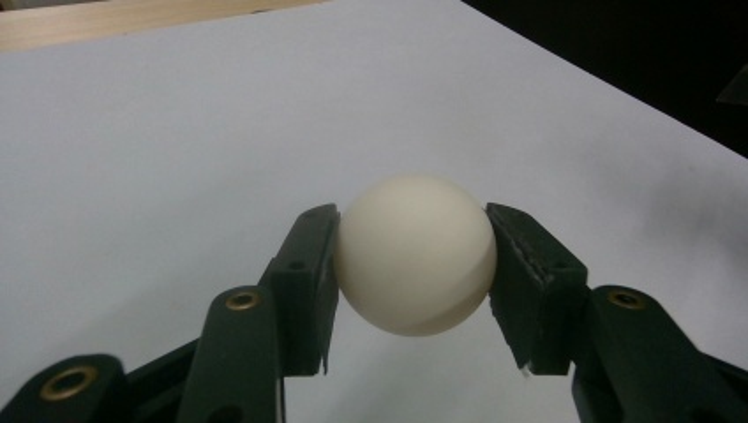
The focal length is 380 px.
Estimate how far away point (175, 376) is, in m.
0.065
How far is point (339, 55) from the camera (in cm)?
34.9
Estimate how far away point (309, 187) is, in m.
0.239
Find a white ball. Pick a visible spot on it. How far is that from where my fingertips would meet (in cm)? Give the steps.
Where the fingertips would meet: at (406, 237), depth ≈ 11.4 cm
White ball: at (417, 242), depth ≈ 6.8 cm
Ahead = object depth - fingertip depth = 6.8 - 11.4 = -4.6 cm
Right of the fingertips ≈ -0.2 cm
Down from the fingertips ≈ -0.2 cm
Distance = sqrt(ahead^2 + right^2 + down^2) = sqrt((-4.6)^2 + (-0.2)^2 + (-0.2)^2) = 4.6 cm
